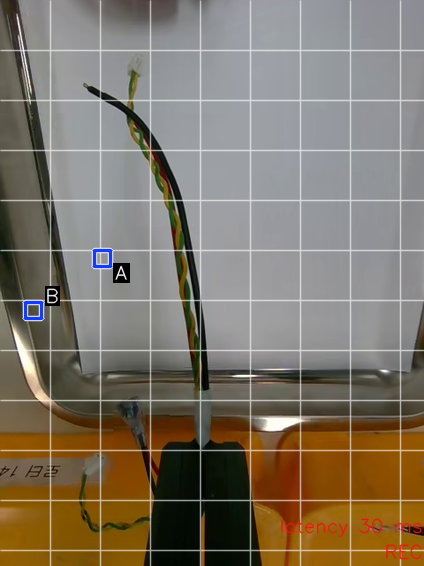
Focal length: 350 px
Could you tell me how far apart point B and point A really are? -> 46 mm
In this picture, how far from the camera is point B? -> 188 mm
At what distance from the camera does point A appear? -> 201 mm
